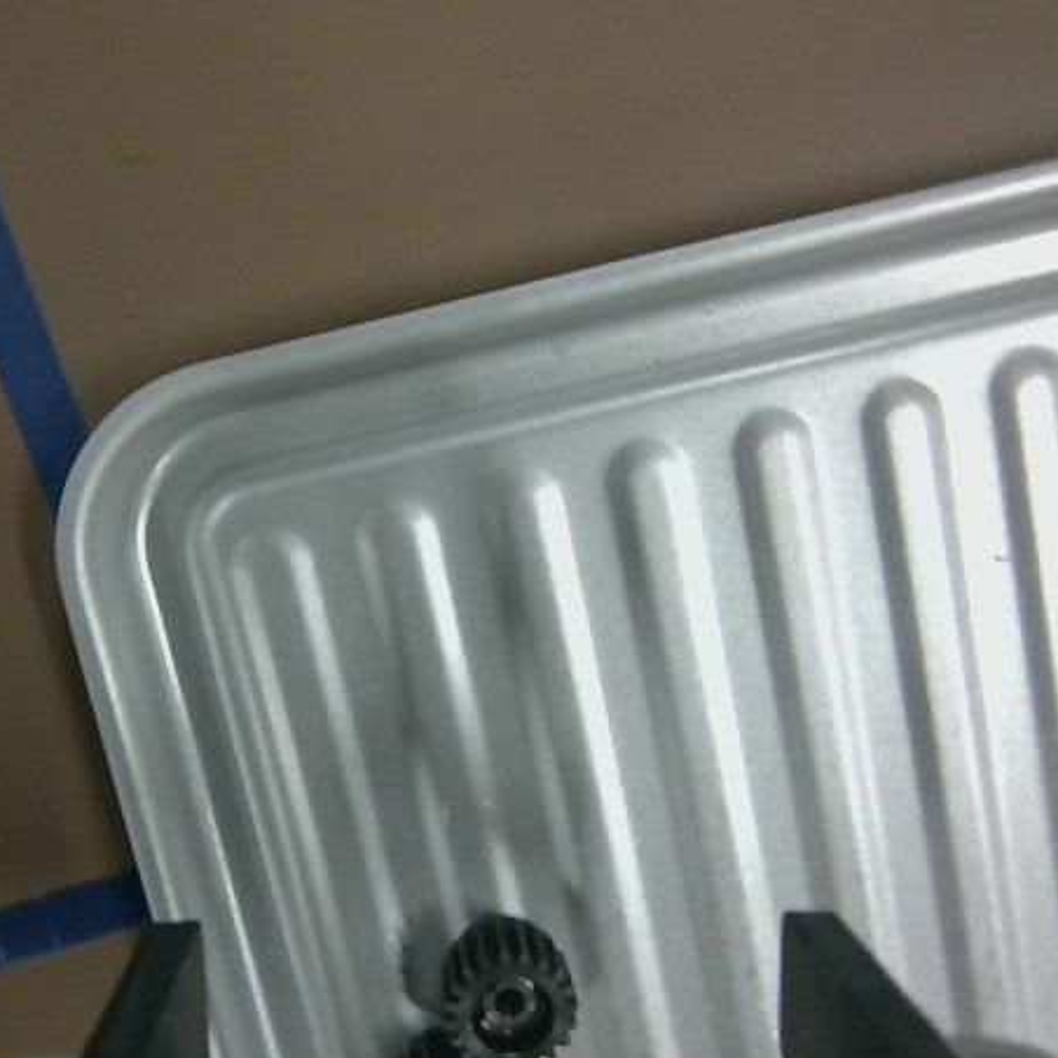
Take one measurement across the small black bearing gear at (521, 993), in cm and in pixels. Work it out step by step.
True span ≈ 2.0 cm
Opposite edges: (445, 993), (574, 993)
Span in pixels = 574 − 445 = 129 px
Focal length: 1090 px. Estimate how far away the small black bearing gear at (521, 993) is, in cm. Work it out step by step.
Depth = focal length × true span / span in pixels = 1090 × 2.0 / 129 = 16.9 cm
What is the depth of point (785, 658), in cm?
17.3
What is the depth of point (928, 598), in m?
0.172
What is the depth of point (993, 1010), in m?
0.182
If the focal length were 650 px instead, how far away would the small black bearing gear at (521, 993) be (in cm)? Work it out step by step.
Depth = focal length × true span / span in pixels = 650 × 2.0 / 129 = 10.1 cm
